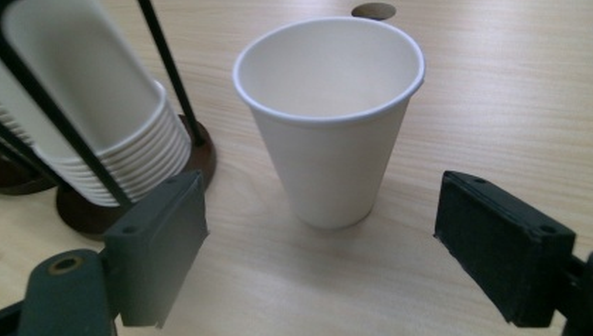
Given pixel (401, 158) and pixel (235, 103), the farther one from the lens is pixel (235, 103).
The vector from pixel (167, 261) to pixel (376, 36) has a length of twelve centimetres.
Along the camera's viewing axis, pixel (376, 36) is fourteen centimetres out.
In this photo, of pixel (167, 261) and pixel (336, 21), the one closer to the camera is pixel (167, 261).
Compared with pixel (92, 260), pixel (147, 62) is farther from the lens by twenty-seven centimetres.
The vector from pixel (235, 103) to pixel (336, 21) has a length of fourteen centimetres.
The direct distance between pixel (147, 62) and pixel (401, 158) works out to twenty-eight centimetres.
